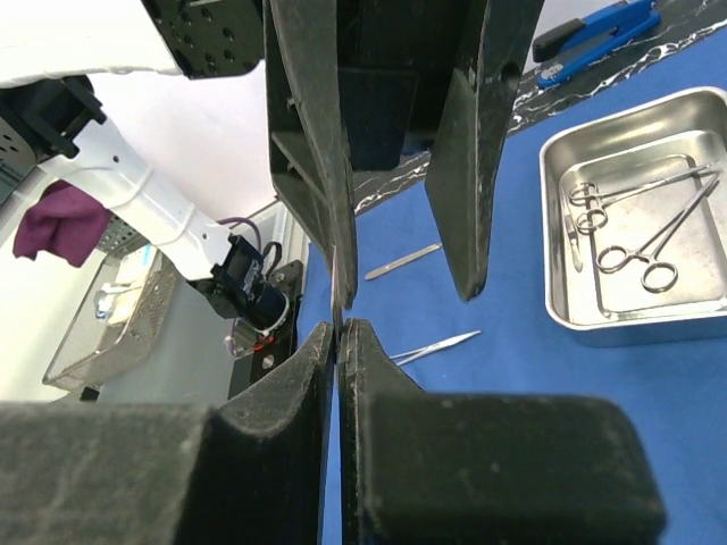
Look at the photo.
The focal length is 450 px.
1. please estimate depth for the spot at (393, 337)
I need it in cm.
About 49.0 centimetres
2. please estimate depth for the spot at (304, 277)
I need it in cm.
About 66.4 centimetres
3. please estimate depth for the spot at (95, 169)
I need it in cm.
About 41.8 centimetres
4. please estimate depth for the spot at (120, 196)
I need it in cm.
About 44.4 centimetres
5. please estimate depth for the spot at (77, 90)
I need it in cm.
About 39.1 centimetres
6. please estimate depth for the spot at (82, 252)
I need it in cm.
About 98.4 centimetres
